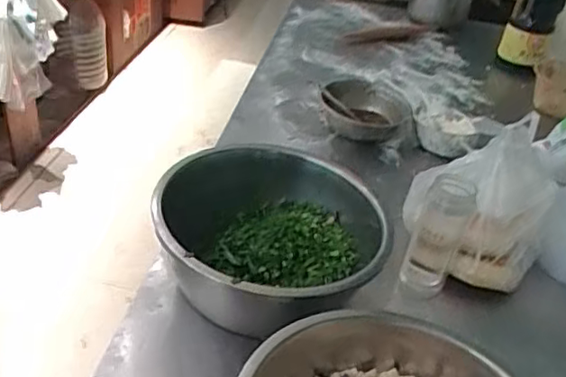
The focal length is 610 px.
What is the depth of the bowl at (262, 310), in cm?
82.1
